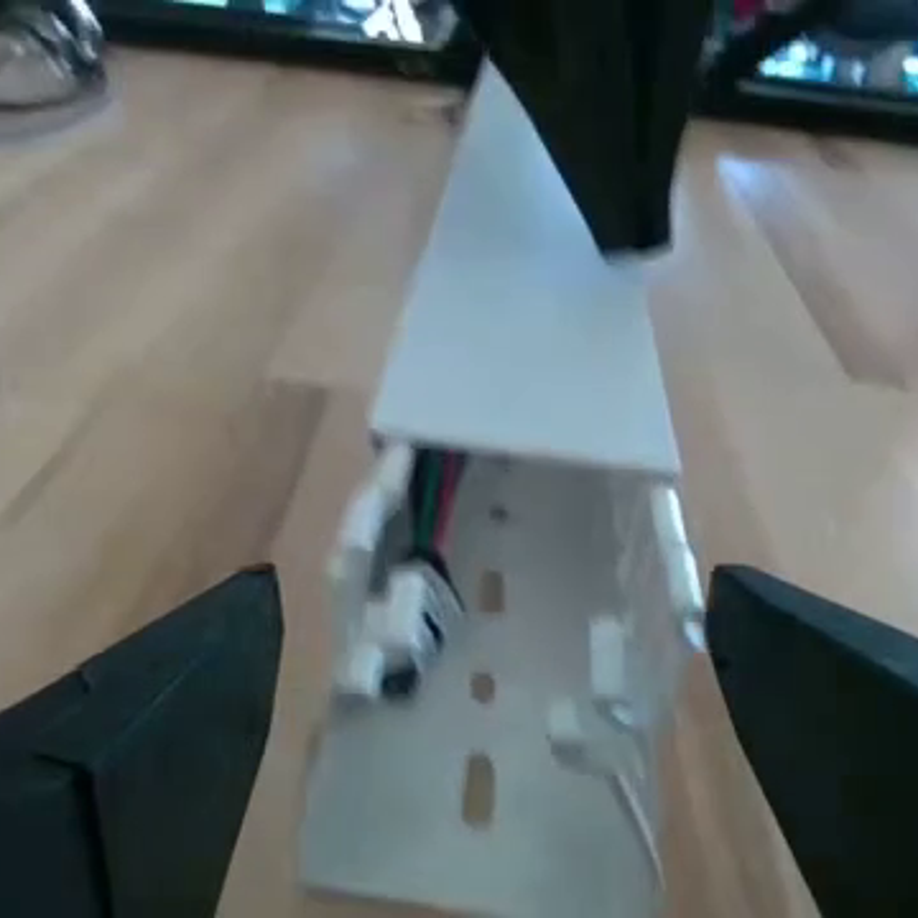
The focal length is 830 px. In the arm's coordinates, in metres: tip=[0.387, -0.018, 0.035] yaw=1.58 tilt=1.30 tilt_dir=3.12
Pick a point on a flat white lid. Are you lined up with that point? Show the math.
Flat white lid: at (534, 332)
Going straight down, the gripper lands at: (471, 797)
Error right in the picture: about 0.008 m
Error up in the picture: about 0.062 m
Picture right, in the arm's axes = (cos(yaw), sin(yaw)) = (cos(1.58), sin(1.58)) = (-0.009, 1.000)
Picture up, in the arm's axes = (-sin(yaw), cos(yaw)) = (-1.000, -0.009)
Move = error right * picture right + error up * picture up = 0.008 * (-0.009, 1.000) + 0.062 * (-1.000, -0.009) = (-0.062, 0.007) m
New position = tip + move = (0.387, -0.018) + (-0.062, 0.007) = (0.325, -0.011) m
Distance to move = sqrt((-0.062)^2 + 0.007^2) = 0.062 m
Lined up (within 0.02 m)? 0.062 >= 0.02, so no
